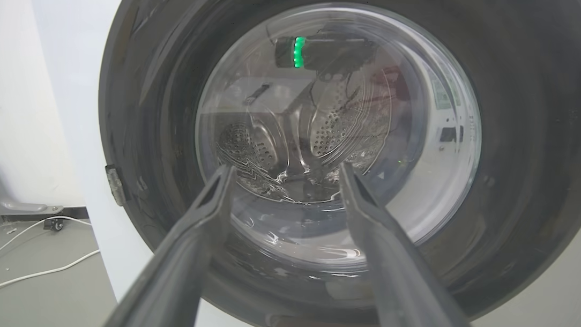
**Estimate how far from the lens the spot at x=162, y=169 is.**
31.7 cm

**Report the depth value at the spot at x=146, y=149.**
30.0 cm

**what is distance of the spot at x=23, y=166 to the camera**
88.9 cm

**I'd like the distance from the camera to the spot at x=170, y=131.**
30.9 cm

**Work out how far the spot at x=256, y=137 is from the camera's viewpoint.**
38.1 cm

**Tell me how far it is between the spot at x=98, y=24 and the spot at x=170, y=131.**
12.9 cm

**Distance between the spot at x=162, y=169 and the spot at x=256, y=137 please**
13.0 cm

